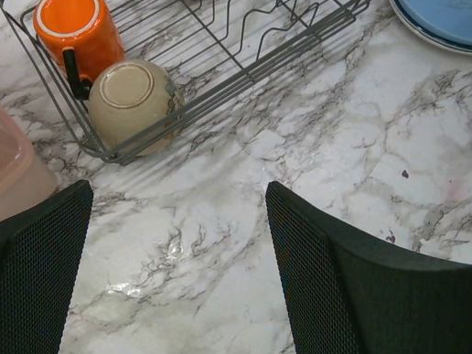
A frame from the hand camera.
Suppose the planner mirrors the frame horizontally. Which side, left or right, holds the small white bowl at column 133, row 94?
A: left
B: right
B
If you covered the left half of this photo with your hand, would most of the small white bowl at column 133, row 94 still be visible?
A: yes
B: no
B
